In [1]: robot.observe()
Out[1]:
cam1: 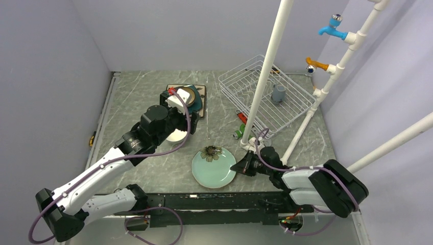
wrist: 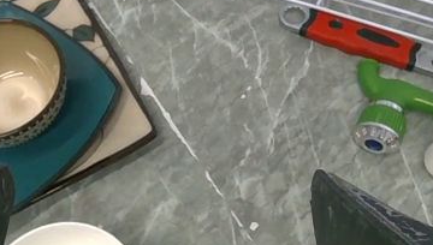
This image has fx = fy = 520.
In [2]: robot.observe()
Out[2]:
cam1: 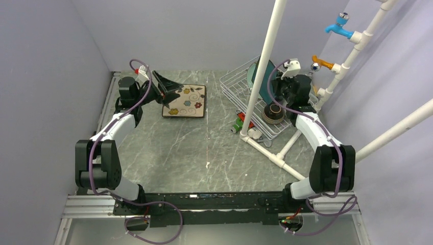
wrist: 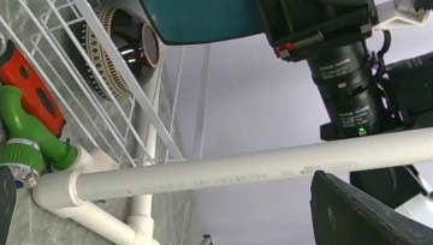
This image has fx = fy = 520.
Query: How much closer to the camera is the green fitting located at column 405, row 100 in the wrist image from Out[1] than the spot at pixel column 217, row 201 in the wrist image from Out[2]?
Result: 49.2 cm.
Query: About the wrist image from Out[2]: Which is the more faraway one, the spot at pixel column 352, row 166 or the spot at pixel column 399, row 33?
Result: The spot at pixel column 399, row 33.
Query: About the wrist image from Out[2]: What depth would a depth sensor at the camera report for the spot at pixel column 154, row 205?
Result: 75.2 cm.
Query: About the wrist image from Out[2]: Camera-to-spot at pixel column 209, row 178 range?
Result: 42.6 cm.
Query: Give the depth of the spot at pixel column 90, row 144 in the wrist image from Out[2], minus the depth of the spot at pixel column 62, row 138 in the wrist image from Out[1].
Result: 16.4 cm.
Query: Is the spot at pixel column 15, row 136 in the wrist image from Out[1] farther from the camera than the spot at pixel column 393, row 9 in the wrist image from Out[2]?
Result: No.
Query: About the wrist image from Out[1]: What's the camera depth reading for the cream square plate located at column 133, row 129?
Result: 44.9 cm.
